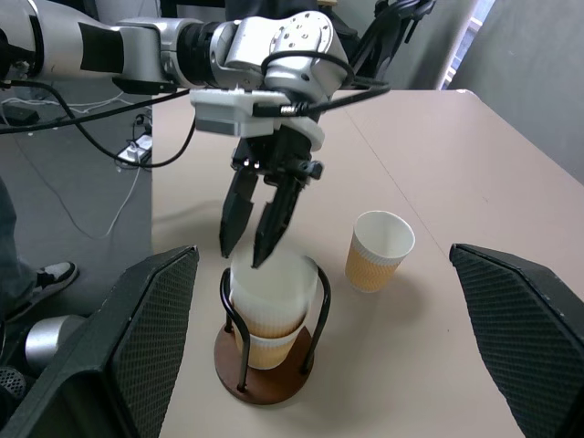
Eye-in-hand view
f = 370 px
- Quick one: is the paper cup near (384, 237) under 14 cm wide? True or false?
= true
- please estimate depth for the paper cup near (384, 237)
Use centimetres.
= 43.2
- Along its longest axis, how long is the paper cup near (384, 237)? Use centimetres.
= 9.7
